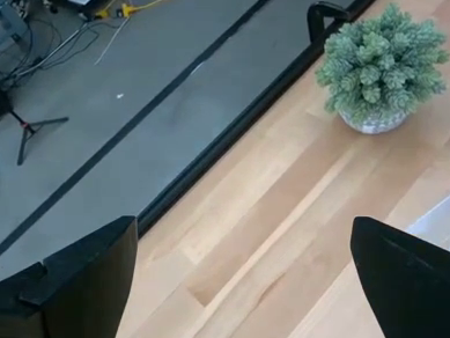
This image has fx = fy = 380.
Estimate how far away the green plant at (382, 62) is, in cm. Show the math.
Physical span ≈ 11.9 cm
Endpoints: (373, 18), (393, 114)
Apparent span = √((393 − 373)² + (114 − 18)²) = 98 px
Depth = focal length × physical span ÷ apparent span = 380 × 11.9 ÷ 98 = 46.1 cm
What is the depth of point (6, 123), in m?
2.57
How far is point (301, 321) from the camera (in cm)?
40.7
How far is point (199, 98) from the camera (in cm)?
202.0
